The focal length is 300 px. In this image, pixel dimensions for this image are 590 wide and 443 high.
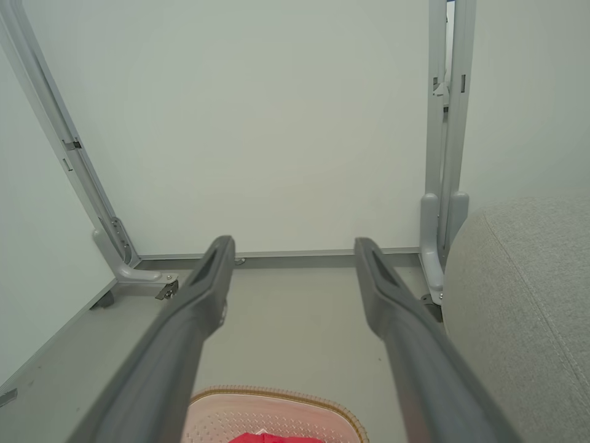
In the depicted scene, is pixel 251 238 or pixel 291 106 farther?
pixel 251 238

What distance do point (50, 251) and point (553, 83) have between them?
1207 mm

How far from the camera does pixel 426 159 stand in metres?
0.723

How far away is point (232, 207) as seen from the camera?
881 millimetres

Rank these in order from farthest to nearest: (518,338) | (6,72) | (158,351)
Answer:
(6,72) > (518,338) > (158,351)

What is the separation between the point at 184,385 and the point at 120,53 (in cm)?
90.0

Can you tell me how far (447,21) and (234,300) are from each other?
0.837 meters

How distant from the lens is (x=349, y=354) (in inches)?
25.95

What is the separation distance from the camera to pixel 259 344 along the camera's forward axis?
28.47 inches

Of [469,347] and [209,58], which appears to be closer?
[469,347]

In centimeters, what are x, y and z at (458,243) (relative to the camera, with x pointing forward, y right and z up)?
(50.6, 26.9, -3.7)

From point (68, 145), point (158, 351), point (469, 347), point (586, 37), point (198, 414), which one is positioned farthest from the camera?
point (68, 145)

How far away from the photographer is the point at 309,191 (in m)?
0.813

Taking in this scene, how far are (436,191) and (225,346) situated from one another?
0.644 meters

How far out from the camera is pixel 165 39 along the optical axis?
0.691 metres

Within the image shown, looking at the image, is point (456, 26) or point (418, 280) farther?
point (418, 280)

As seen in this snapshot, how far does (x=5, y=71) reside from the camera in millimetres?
639

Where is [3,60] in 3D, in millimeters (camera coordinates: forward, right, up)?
(635, -674, 373)

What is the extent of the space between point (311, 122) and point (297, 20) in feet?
0.697

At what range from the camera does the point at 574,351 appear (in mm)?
251

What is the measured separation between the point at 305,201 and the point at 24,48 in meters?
0.817

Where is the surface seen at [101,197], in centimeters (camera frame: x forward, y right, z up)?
(92.7, -62.0, 7.7)

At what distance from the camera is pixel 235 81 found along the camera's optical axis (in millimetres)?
711
